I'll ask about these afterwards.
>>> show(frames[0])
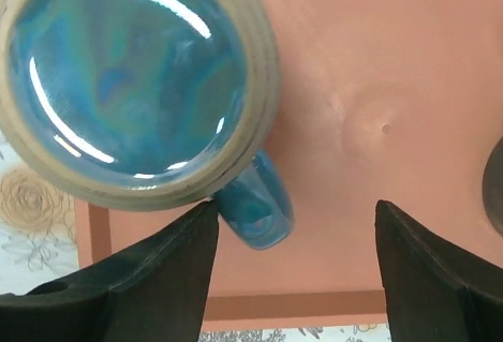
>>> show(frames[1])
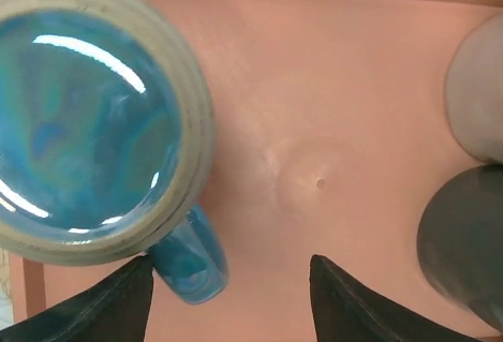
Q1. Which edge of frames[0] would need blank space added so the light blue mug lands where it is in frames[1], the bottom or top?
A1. top

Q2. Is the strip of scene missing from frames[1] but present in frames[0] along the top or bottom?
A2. bottom

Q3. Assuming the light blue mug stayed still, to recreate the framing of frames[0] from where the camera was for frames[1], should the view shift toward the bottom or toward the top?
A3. toward the bottom

